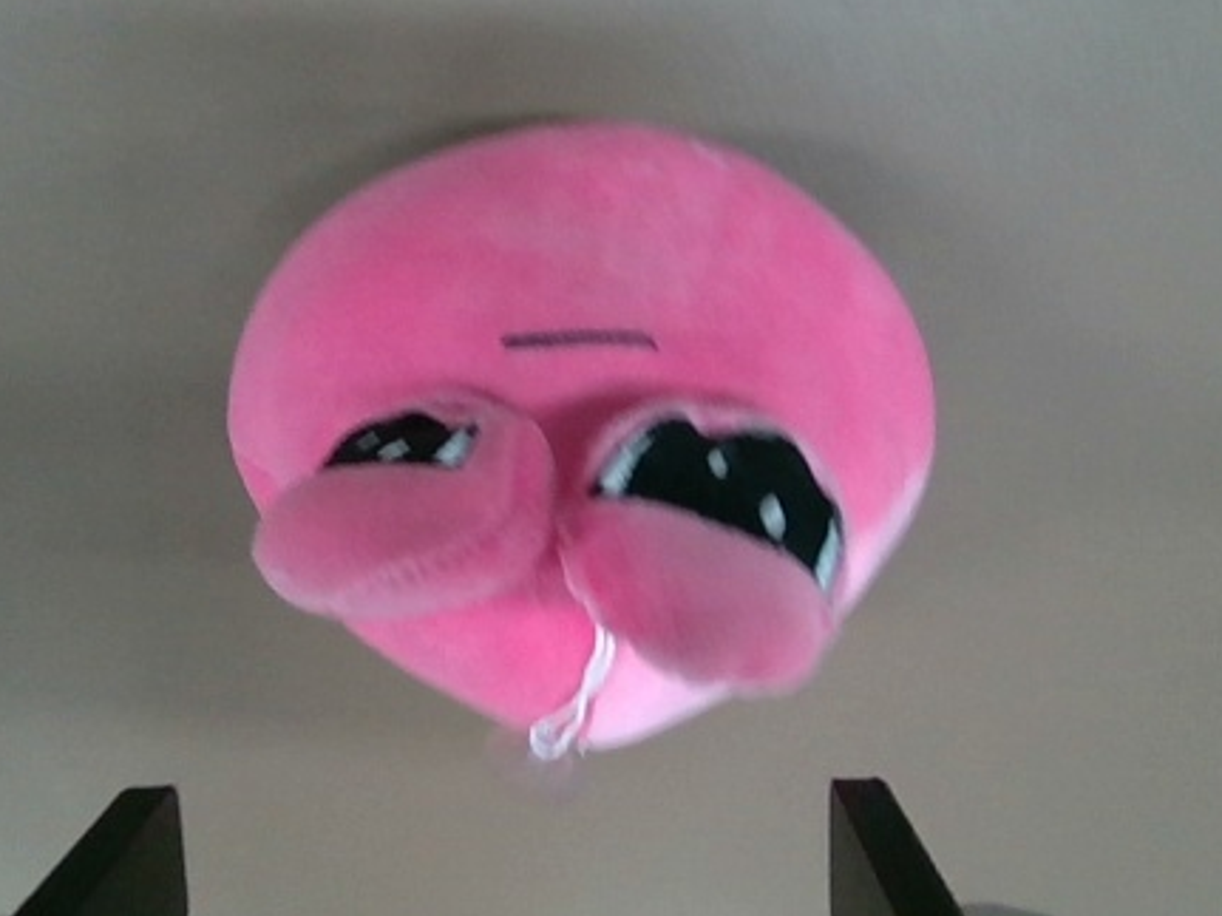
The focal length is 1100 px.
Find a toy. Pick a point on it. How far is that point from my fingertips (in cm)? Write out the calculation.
Where the fingertips would meet: pixel (506, 801), depth ≈ 16.4 cm
Toy: pixel (574, 429), depth ≈ 24.1 cm
Forward = object depth − fingertip depth = 24.1 − 16.4 = 7.7 cm
Right of the fingertips ≈ 1.0 cm
Down from the fingertips ≈ -5.4 cm
Total distance = √(forward² + right² + down²) = √(7.7² + 1.0² + (-5.4)²) = 9.5 cm
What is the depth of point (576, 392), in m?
0.249
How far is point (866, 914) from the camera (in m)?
0.130
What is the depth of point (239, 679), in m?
0.427
